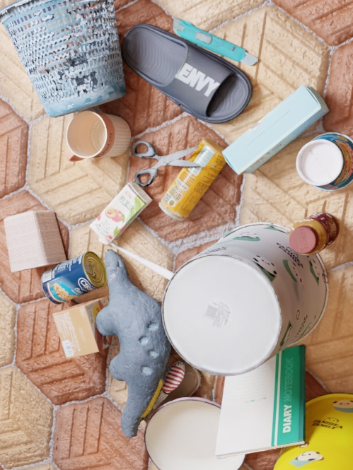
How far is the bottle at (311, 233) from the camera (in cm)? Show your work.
Edge pixels: (289, 233), (338, 233)
Real span ≈ 7.6 cm
Span in pixels = 338 - 289 = 49 px
Focal length ≈ 650 px
Depth = focal length × real span / span in pixels = 650 × 7.6 / 49 = 100.8 cm
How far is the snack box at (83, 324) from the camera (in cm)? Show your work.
Edge pixels: (53, 317), (108, 301)
Real span ≈ 11.3 cm
Span in pixels = √((108 - 53)² + (317 - 301)²) = 57 px
Depth = focal length × real span / span in pixels = 650 × 11.3 / 57 = 128.9 cm
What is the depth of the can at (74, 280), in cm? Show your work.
Edge pixels: (43, 290), (104, 264)
Real span ≈ 13.1 cm
Span in pixels = √((104 - 43)² + (290 - 264)²) = 66 px
Depth = focal length × real span / span in pixels = 650 × 13.1 / 66 = 129.0 cm
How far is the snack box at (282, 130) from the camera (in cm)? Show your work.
Edge pixels: (230, 166), (320, 94)
Real span ≈ 19.0 cm
Span in pixels = √((320 - 230)² + (166 - 94)²) = 115 px
Depth = focal length × real span / span in pixels = 650 × 19.0 / 115 = 107.4 cm
